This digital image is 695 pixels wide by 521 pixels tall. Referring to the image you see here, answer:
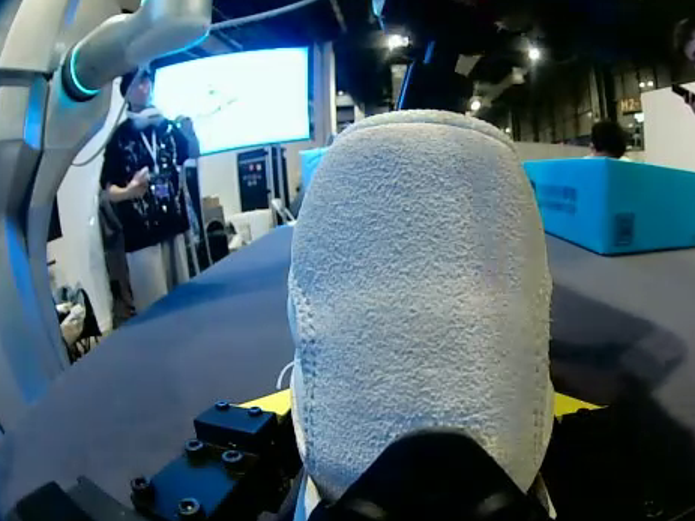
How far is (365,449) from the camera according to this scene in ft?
0.228

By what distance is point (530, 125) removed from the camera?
544.5 centimetres

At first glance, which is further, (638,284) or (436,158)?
(638,284)

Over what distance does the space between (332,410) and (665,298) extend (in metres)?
0.325

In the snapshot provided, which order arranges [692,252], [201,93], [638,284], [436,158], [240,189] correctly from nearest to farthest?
1. [436,158]
2. [638,284]
3. [692,252]
4. [201,93]
5. [240,189]

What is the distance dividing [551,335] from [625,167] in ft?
1.031

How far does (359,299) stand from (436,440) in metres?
0.040

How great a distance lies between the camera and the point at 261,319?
0.298m

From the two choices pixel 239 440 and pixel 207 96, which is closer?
pixel 239 440

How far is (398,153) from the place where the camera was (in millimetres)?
86

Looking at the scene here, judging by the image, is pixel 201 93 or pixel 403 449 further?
pixel 201 93

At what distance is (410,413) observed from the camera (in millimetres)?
69

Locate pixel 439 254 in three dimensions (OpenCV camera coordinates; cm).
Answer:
(2.3, -0.2, 7.8)

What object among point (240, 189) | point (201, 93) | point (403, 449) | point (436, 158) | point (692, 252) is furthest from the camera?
point (240, 189)

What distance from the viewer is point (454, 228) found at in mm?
79

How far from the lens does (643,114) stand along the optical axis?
3.206m

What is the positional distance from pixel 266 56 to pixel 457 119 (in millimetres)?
2094

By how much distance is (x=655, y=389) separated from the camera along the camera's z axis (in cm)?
10.1

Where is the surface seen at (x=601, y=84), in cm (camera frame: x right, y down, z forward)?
(471.3, -367.3, 401.2)

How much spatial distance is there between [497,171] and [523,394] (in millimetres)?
64

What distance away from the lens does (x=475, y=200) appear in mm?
80

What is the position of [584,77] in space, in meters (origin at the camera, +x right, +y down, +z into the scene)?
(4.576, -3.973, 4.330)

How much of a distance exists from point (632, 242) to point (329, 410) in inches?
18.98
